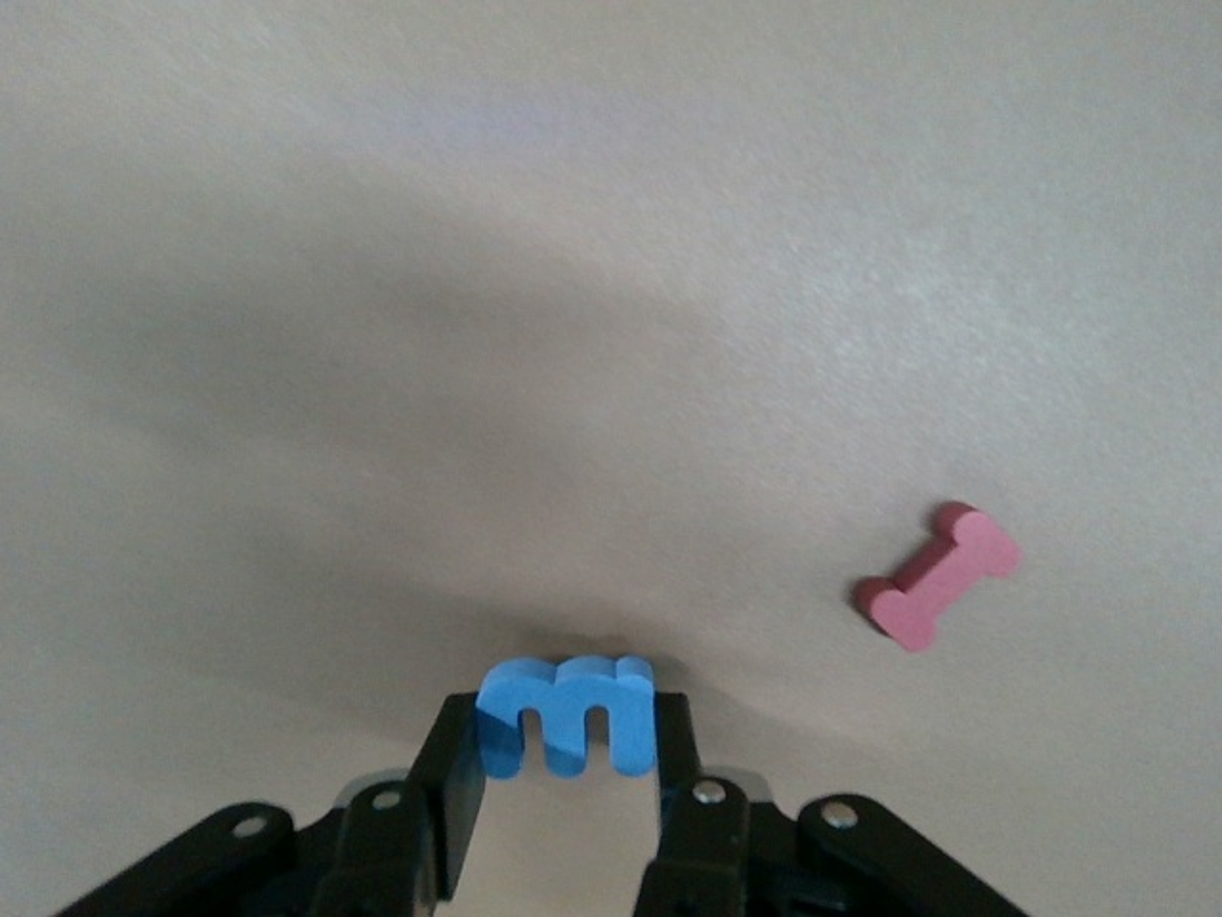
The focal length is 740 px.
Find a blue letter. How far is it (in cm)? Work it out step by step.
Pixel: (566, 713)
Edges: (476, 718), (653, 715)
Size in the image = √((653 − 476)² + (718 − 715)²) = 177 px
True size ≈ 3.5 cm
Distance = focal length × true size ÷ size in the image = 740 × 3.5 ÷ 177 = 14.6 cm
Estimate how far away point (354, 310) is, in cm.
14.7
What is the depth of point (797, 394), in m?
0.151
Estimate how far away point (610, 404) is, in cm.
15.1
